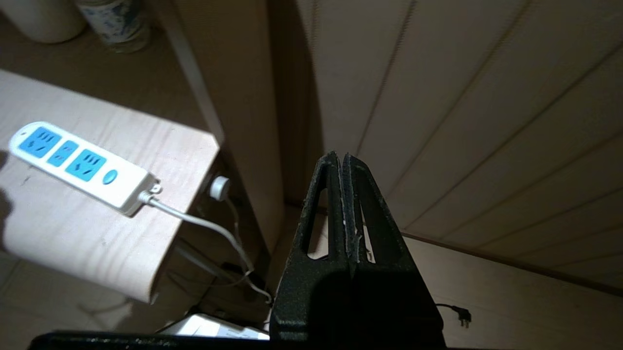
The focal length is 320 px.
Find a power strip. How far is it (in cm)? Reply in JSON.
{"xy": [48, 147], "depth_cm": 37.1}
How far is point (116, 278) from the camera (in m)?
0.336
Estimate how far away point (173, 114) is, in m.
0.429
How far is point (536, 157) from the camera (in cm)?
53.8
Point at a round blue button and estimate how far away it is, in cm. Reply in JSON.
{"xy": [111, 175], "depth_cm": 35.8}
